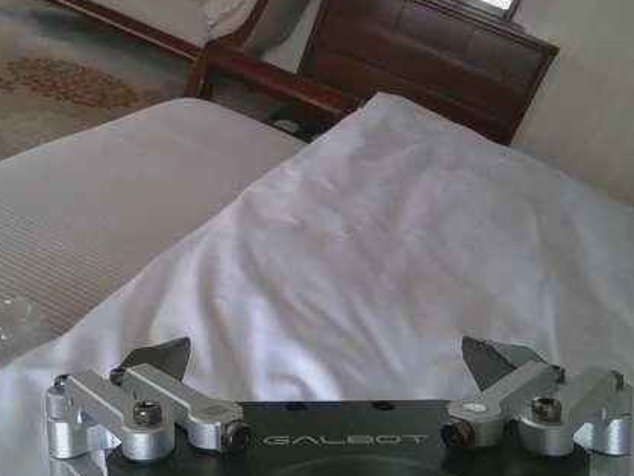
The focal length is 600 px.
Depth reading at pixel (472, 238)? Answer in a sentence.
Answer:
From the lens, pixel (472, 238) is about 0.90 metres away.
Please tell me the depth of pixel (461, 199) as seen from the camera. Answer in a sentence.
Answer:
Pixel (461, 199) appears at a camera distance of 1.05 metres.
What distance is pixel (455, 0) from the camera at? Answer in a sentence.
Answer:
The distance from the camera to pixel (455, 0) is 3.16 metres.
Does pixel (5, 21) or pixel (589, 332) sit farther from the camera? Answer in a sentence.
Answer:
Comparing pixel (589, 332) and pixel (5, 21), the more distant object is pixel (5, 21).
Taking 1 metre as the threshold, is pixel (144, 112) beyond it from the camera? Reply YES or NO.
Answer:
YES.
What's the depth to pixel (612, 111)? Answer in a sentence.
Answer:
The z-distance from the camera to pixel (612, 111) is 3.28 metres.
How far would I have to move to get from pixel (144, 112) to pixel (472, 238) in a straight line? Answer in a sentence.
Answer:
The segment joining pixel (144, 112) and pixel (472, 238) has a length of 0.86 metres.
